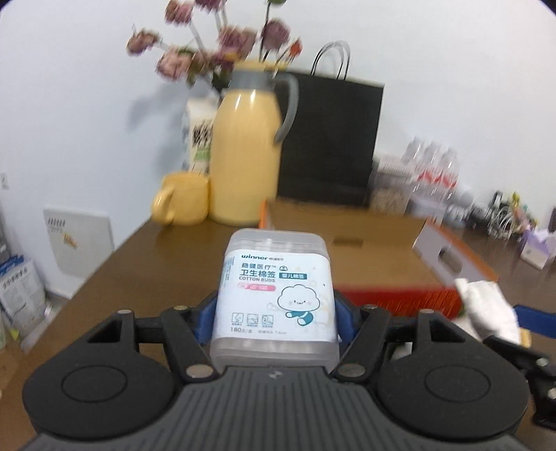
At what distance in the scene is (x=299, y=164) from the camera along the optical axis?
596 millimetres

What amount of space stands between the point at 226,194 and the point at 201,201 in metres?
0.051

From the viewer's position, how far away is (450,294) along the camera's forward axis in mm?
249

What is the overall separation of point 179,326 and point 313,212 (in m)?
0.380

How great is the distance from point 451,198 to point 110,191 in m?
1.127

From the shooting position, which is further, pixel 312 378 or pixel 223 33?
pixel 223 33

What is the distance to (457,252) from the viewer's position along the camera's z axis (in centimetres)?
35.6

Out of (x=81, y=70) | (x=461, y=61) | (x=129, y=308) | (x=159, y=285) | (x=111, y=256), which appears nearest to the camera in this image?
(x=129, y=308)

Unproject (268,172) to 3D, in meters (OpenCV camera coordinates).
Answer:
(-0.016, -0.112, 0.478)

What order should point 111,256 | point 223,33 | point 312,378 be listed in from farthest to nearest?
point 223,33, point 111,256, point 312,378

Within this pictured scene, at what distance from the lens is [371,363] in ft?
0.204

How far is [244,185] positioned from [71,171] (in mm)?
766

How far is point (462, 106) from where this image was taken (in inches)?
22.94

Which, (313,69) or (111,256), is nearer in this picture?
(111,256)

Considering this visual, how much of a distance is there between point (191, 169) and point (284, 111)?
0.247 metres

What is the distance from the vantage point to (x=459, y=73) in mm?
537

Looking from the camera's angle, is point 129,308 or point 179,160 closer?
point 129,308

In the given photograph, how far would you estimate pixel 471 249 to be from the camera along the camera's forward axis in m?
0.523

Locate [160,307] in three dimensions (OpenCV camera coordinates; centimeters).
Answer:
(-13.8, 8.9, 27.6)

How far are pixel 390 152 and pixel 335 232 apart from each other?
0.382m

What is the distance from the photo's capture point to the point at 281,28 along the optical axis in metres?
0.401

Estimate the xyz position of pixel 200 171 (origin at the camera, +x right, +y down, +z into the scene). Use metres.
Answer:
(-0.167, -0.133, 0.542)

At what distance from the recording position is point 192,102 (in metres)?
0.496
